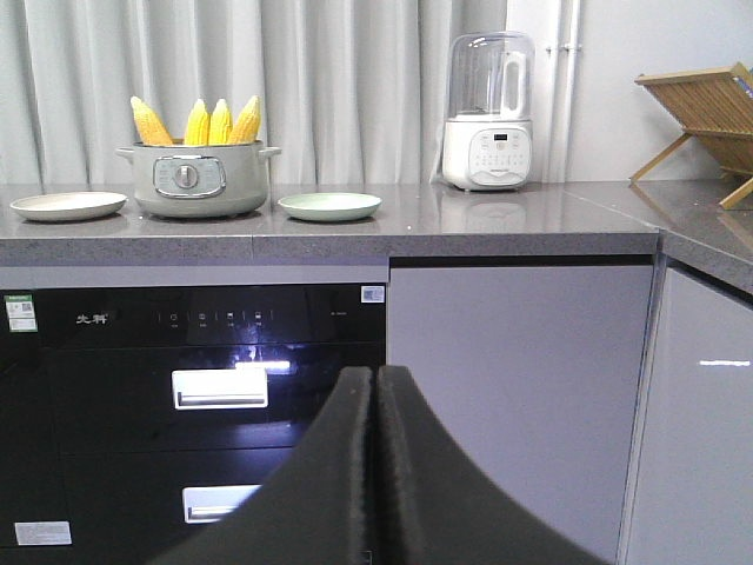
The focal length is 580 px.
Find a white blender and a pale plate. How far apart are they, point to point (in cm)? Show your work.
White blender: pixel (487, 153), depth ~ 136.4 cm
Pale plate: pixel (341, 208), depth ~ 103.8 cm
Difference across the image ~ 35.8 cm
Depth difference = 136.4 - 103.8 = 32.6 cm
Distance = sqrt(difference across the image**2 + depth difference**2) = sqrt(35.8**2 + 32.6**2) = 48.4 cm
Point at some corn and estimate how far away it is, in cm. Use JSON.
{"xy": [153, 132], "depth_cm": 110.1}
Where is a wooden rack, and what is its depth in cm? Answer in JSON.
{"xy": [710, 100], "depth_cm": 122.2}
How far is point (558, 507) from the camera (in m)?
1.144
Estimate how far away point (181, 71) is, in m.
1.500
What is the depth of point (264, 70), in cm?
149.2
